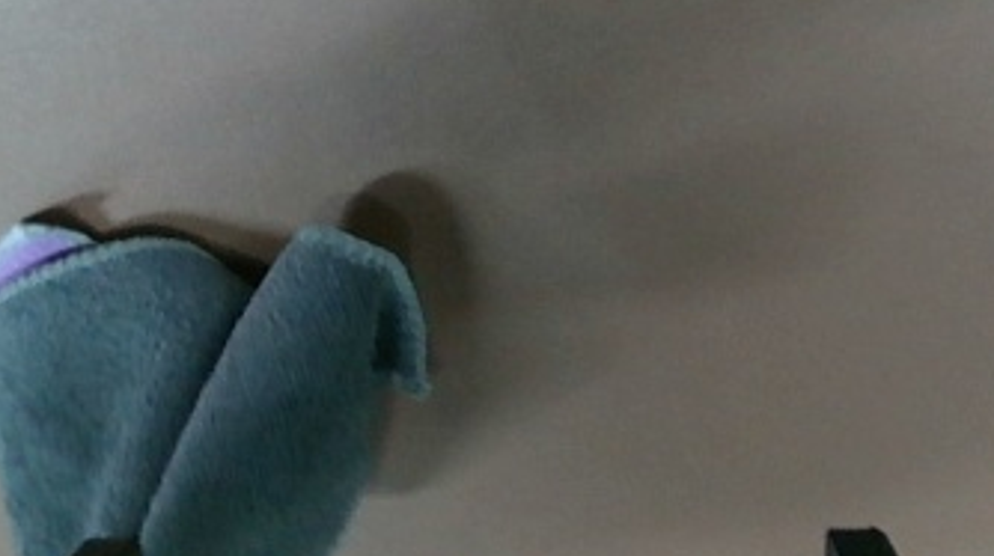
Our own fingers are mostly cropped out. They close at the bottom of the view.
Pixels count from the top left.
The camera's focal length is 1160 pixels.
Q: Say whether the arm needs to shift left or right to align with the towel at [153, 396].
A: left
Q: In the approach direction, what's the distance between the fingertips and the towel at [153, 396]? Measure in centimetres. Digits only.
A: 12.2
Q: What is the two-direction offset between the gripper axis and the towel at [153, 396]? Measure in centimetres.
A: 9.1 left, 2.2 down
